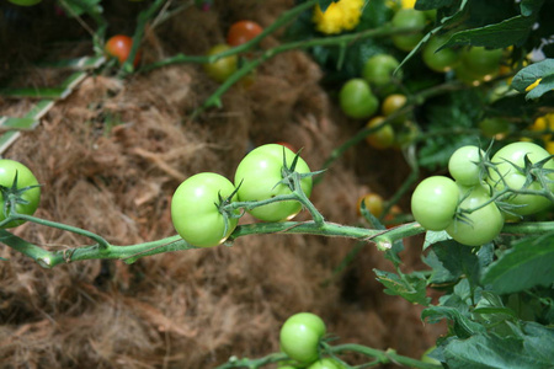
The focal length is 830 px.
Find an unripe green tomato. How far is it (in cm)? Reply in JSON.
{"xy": [435, 202], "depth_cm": 50.4}
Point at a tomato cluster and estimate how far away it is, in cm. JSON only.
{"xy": [246, 187], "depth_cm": 55.1}
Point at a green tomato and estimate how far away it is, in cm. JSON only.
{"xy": [266, 181], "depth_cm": 54.4}
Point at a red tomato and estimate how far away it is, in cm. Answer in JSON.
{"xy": [243, 32], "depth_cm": 92.8}
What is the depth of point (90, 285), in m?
0.755
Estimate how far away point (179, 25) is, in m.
0.886
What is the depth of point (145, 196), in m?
0.797
